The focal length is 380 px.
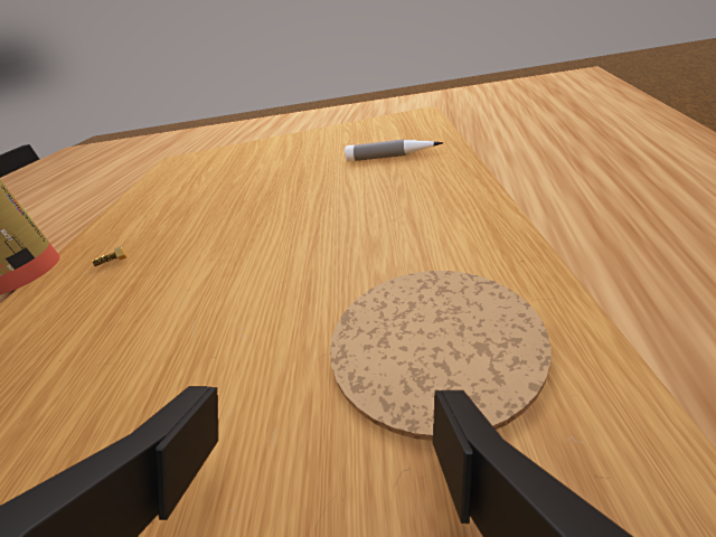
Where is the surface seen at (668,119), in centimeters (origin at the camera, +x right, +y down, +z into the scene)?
(28.9, -13.9, 35.2)

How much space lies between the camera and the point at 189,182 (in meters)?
0.445

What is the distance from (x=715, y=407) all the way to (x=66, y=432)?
10.88 inches

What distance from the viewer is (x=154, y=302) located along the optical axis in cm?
25.7

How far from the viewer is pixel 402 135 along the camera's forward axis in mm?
444

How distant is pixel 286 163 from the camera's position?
43.7 centimetres

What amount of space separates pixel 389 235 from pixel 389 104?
0.380 m

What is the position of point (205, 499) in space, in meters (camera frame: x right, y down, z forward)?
(-0.058, 0.088, 0.144)

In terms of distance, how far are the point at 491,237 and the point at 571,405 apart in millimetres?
124

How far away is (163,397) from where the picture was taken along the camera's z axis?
18.8cm

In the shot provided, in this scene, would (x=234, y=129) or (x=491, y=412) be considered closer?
(x=491, y=412)

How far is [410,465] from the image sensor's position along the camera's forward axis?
0.141 metres

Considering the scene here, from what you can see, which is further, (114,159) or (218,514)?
(114,159)

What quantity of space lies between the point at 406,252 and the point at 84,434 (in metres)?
0.199

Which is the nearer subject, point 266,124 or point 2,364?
point 2,364

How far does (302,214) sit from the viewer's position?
325 mm

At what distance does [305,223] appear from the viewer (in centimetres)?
31.1
